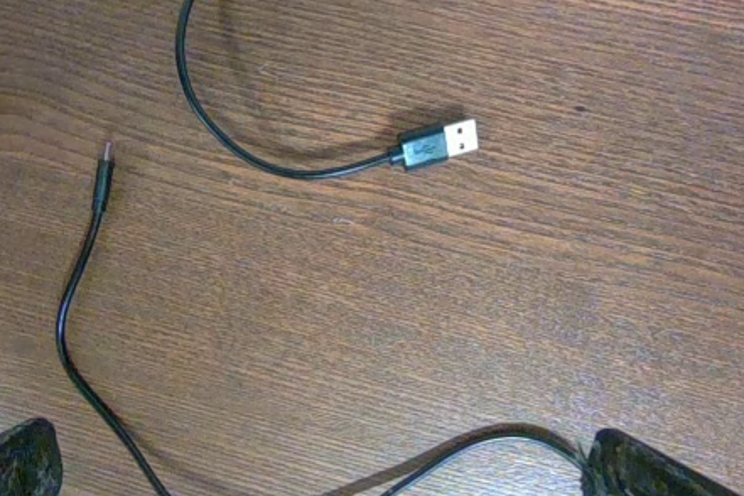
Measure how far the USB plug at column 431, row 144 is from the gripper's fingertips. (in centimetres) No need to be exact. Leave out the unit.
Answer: 14
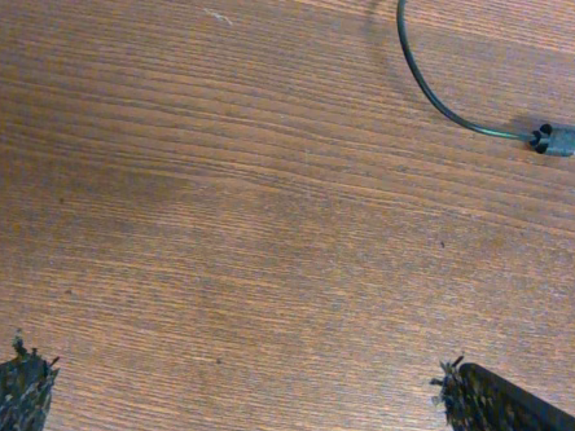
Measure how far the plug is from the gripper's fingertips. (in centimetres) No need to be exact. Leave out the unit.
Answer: 21
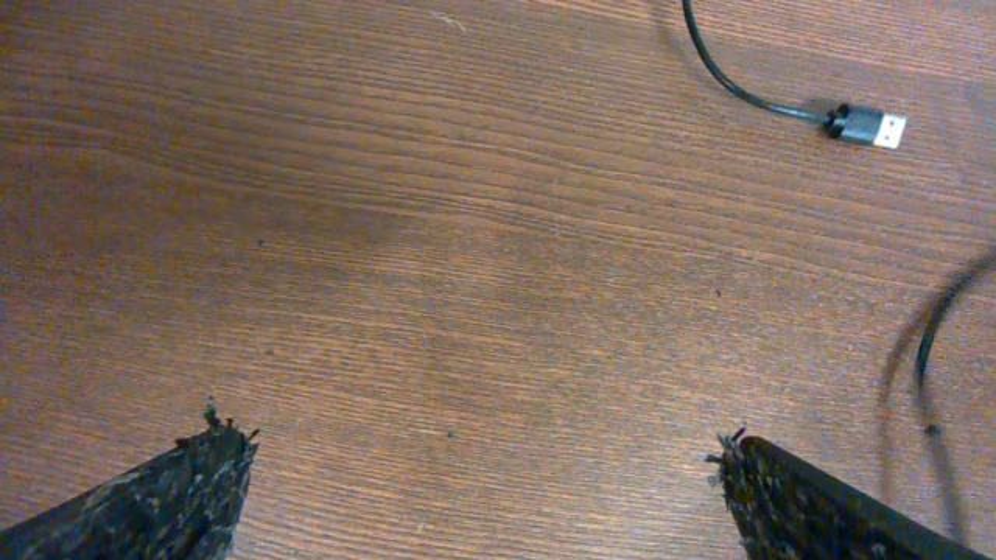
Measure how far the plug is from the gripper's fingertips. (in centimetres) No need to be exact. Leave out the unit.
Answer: 22
